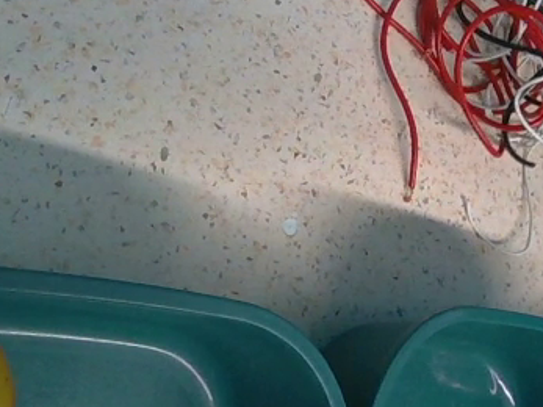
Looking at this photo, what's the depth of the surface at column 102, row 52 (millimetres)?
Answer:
231 millimetres, roughly.
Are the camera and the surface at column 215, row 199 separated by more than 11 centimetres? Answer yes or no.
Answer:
yes
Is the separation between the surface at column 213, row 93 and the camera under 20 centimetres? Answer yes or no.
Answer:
no
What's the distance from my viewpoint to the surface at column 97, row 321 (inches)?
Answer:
Roughly 8.2 inches.
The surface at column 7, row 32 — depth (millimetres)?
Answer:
I'd estimate 214 millimetres.
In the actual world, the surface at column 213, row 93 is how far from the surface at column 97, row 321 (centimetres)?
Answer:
roughly 10.2 centimetres
